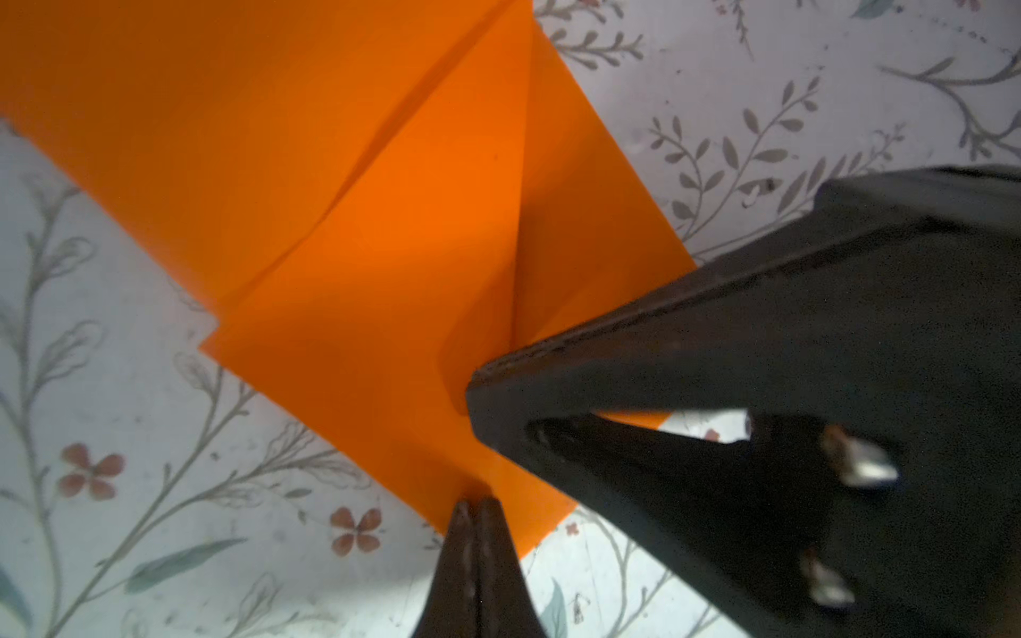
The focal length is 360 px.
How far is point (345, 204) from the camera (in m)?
0.081
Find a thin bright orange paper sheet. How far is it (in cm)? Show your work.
Location: (367, 169)
Endpoints: (219, 320), (547, 41)
Span in the image = √((547 - 219)² + (320 - 41)²) = 431 px
Actual span ≈ 9.8 cm
Depth = focal length × actual span / span in the image = 360 × 9.8 / 431 = 8.2 cm
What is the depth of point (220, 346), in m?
0.082
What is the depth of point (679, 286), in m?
0.066
